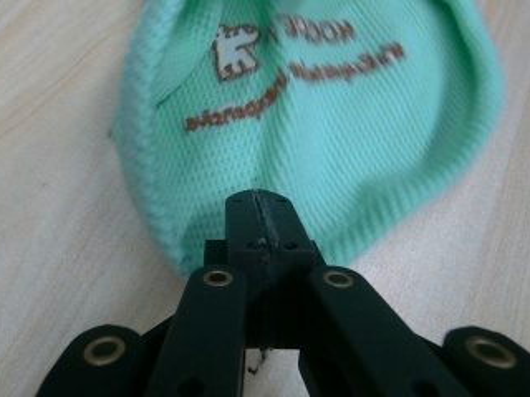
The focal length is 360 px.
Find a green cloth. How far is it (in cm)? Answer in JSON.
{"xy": [322, 101], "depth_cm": 12.2}
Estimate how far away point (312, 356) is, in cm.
6.9
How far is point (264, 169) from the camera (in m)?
0.101
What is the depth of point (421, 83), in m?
0.135
